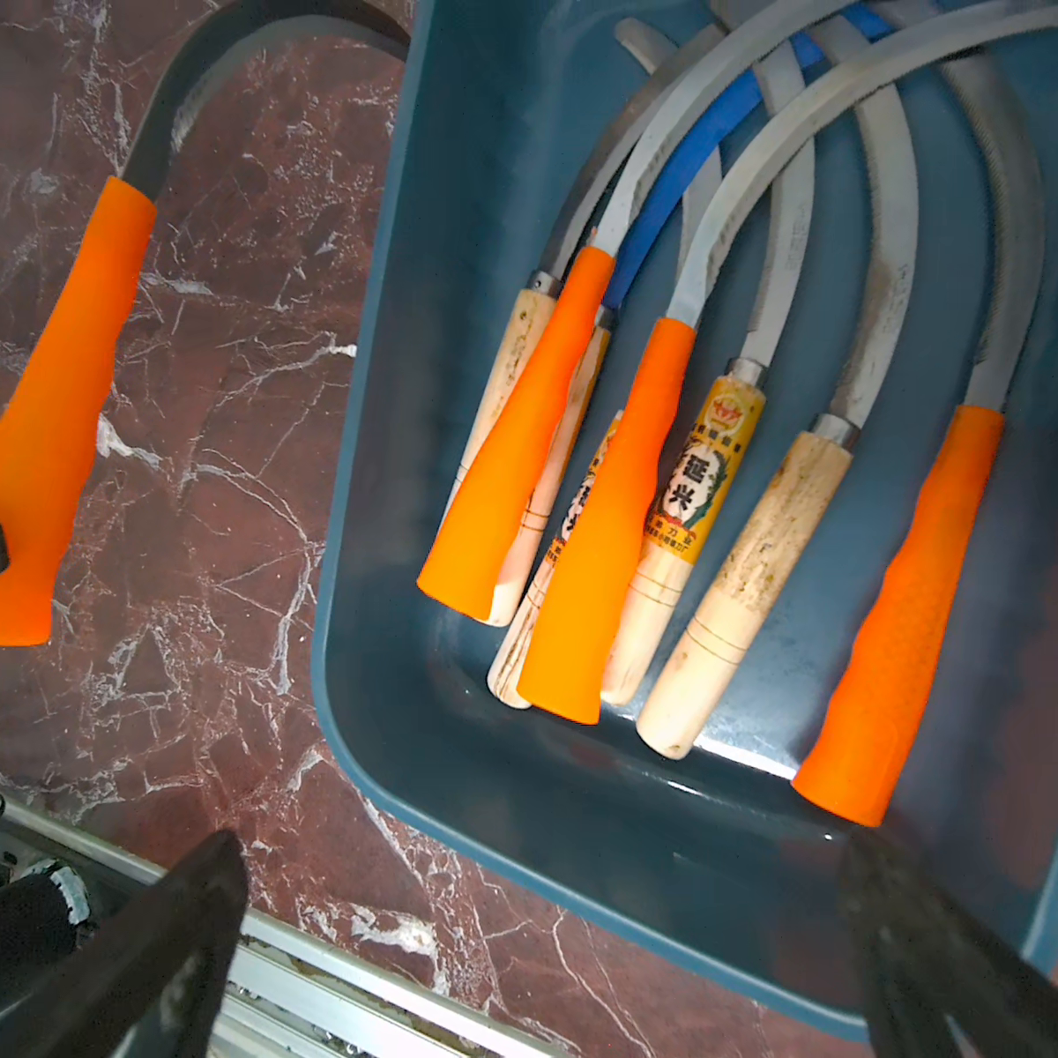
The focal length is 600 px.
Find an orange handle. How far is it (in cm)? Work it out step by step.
Location: (848, 773)
Opposite edges: (832, 812), (1003, 421)
Size in the image = √((1003 - 832)² + (812 - 421)²) = 427 px
Physical size ≈ 14.3 cm
Depth = focal length · physical size / size in the image = 600 · 14.3 / 427 = 20.1 cm
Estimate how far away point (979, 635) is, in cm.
20.7
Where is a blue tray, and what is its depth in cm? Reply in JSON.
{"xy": [689, 853], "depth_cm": 22.4}
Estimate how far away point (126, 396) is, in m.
0.385
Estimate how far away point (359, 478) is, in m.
0.236
